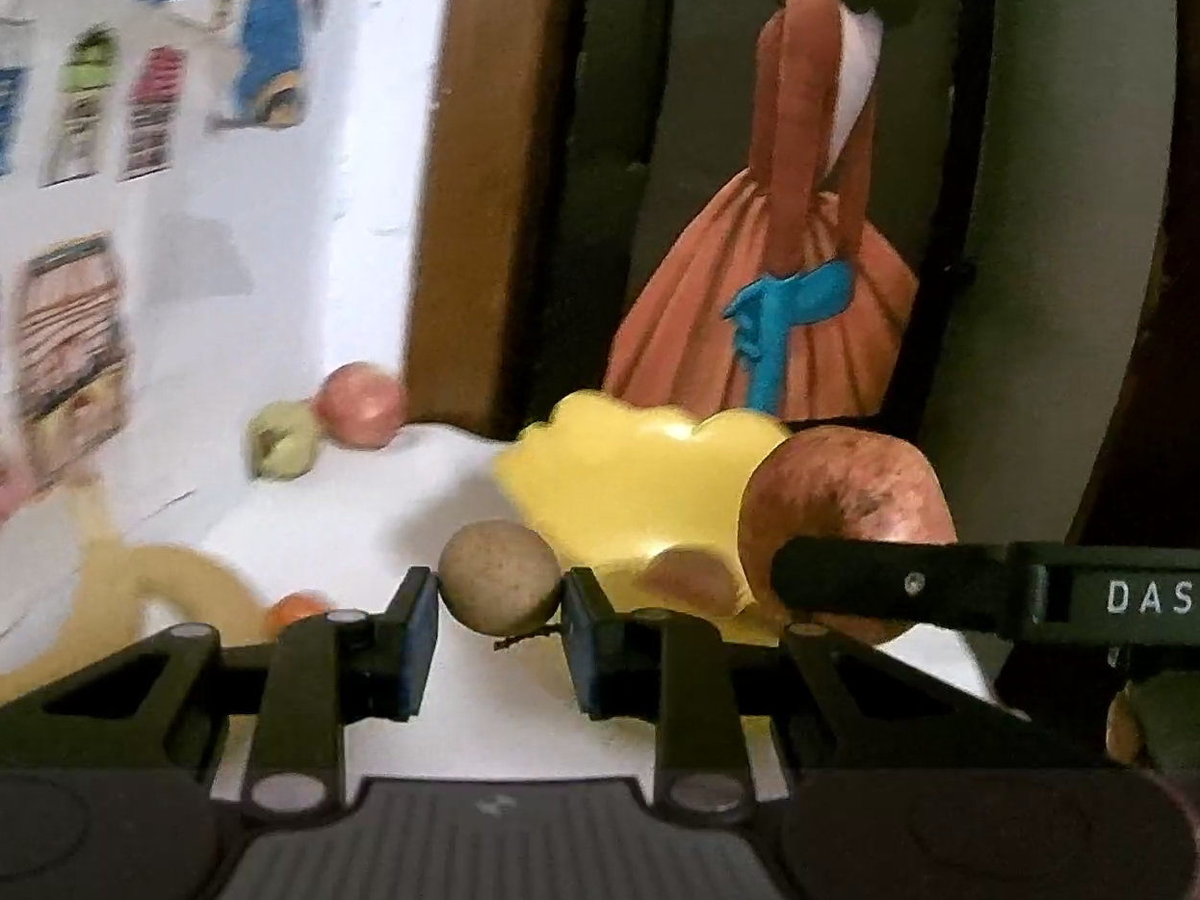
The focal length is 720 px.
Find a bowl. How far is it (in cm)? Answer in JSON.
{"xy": [638, 475], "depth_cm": 40.1}
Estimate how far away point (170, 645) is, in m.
0.093
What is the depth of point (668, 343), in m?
0.869
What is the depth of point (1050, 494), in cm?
93.9
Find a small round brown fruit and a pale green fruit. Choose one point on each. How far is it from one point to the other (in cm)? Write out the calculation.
Small round brown fruit: pixel (500, 577), depth ~ 13.8 cm
Pale green fruit: pixel (283, 438), depth ~ 45.3 cm
Gap in the image plane ~ 14.1 cm
Depth gap = 45.3 - 13.8 = 31.5 cm
Straight-line distance = sqrt(gap in the image plane**2 + depth gap**2) = sqrt(14.1**2 + 31.5**2) = 34.5 cm
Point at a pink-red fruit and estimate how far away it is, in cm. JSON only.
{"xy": [358, 405], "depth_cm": 51.2}
